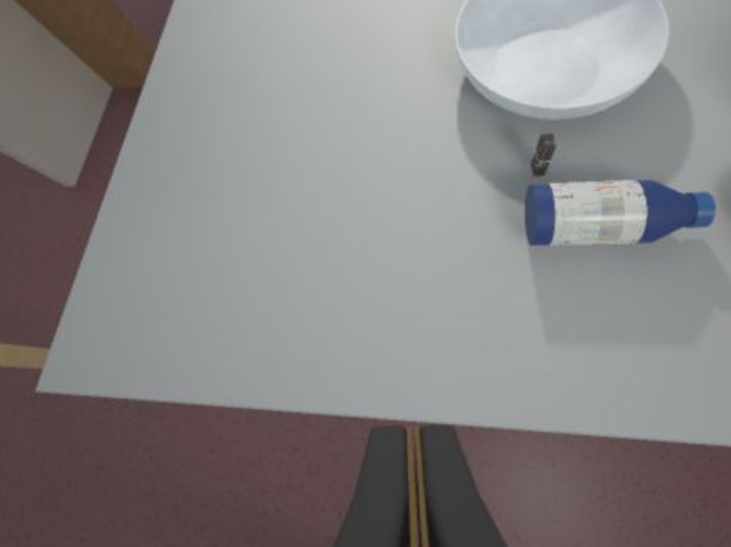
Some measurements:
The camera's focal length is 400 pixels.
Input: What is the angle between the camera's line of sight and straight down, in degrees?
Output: 20
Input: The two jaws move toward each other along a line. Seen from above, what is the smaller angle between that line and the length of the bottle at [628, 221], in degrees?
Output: 3
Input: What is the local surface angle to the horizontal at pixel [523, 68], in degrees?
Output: 0
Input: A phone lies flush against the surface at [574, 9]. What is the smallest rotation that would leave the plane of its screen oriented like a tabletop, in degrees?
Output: 33
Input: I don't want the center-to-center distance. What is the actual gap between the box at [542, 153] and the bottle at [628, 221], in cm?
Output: 2.6
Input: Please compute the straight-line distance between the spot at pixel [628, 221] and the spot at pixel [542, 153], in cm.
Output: 9.2
